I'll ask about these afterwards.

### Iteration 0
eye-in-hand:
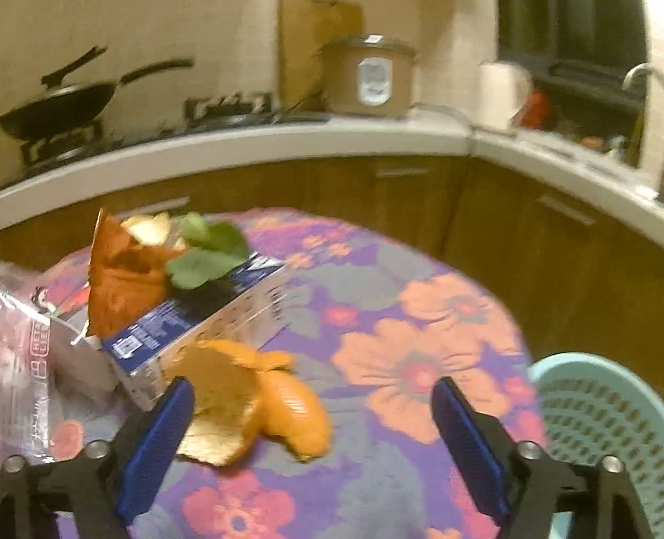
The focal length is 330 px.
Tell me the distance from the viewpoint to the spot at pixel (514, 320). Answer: 29.8 in
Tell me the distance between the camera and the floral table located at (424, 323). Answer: 10.4 in
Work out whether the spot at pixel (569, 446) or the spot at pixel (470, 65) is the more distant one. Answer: the spot at pixel (470, 65)
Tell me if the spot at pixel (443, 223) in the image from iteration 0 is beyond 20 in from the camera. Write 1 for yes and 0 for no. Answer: 1

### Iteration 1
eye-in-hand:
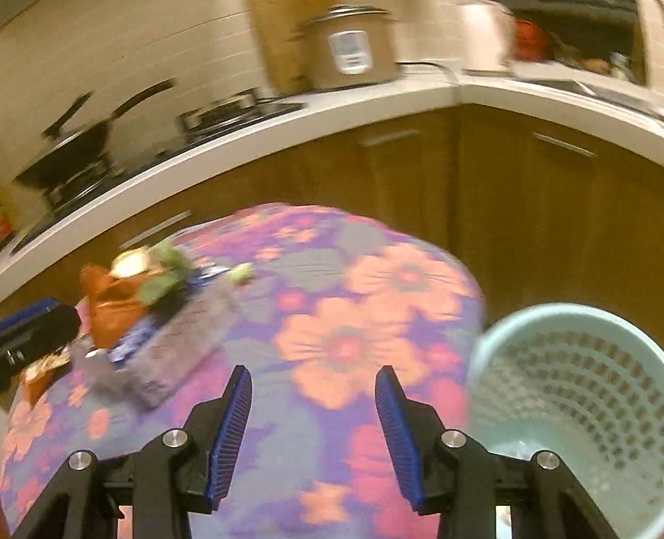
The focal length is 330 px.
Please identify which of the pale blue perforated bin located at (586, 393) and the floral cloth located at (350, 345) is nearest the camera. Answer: the floral cloth
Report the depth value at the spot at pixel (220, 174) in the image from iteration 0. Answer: 19.5 in

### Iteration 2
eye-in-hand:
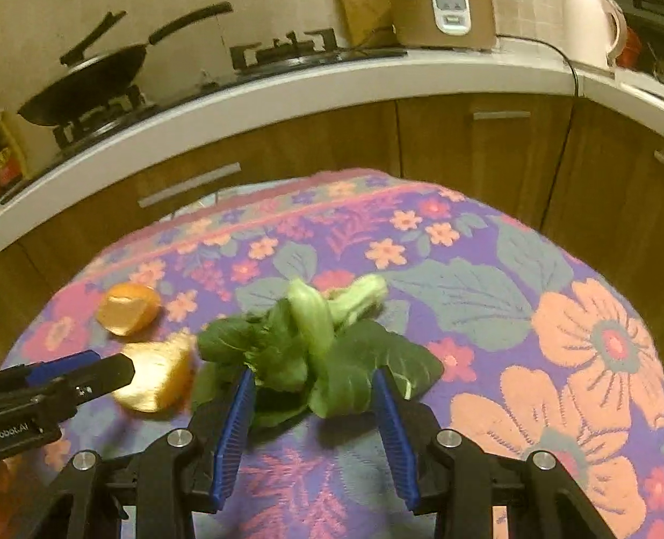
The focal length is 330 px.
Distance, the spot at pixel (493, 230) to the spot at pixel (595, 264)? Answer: 23.7 in
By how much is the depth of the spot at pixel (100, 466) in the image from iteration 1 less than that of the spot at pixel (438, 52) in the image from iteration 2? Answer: 19.4 in
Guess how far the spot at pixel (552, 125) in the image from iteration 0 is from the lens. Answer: 40.2 in
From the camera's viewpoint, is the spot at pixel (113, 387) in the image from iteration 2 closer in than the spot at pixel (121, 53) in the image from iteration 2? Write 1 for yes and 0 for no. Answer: 1
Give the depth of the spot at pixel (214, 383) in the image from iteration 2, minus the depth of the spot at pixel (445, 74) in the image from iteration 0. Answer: -37.8 in
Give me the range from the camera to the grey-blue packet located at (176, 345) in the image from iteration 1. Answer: 10.0 in
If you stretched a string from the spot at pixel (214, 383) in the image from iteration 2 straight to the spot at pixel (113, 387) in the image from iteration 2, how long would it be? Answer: 2.5 in
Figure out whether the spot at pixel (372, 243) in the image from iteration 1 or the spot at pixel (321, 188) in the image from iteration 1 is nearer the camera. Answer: the spot at pixel (372, 243) in the image from iteration 1
